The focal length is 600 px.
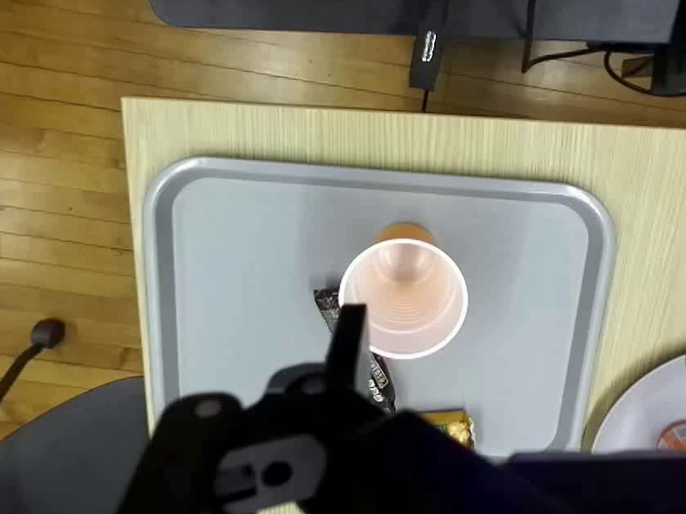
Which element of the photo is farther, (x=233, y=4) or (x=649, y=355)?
(x=649, y=355)

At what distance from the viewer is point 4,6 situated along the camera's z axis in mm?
1241

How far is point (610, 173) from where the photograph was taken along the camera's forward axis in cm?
50.2

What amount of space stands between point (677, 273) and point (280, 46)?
90.8cm

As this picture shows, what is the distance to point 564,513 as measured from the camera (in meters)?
0.072

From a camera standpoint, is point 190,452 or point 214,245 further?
point 214,245

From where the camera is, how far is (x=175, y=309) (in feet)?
1.900

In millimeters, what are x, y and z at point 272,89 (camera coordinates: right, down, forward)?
(-138, -336, 1223)

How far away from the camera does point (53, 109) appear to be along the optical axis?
1291mm

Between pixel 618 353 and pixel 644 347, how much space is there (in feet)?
0.084

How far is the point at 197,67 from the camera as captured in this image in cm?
123.0

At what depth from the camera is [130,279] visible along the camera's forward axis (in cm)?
138.6

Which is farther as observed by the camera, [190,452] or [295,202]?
[295,202]

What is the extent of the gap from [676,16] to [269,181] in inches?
14.10

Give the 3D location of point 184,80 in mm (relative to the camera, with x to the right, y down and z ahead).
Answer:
(-312, -353, 1242)

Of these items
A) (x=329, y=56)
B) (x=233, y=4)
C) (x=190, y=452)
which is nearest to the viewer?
(x=190, y=452)

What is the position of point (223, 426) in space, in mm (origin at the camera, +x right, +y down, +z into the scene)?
(-20, 29, 105)

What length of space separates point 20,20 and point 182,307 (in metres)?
0.960

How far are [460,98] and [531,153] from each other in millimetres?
728

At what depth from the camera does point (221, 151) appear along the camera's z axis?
533 millimetres

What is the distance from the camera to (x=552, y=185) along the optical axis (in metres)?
0.496

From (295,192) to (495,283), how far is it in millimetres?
199

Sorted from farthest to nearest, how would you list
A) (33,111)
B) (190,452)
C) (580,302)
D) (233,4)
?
(33,111), (580,302), (233,4), (190,452)
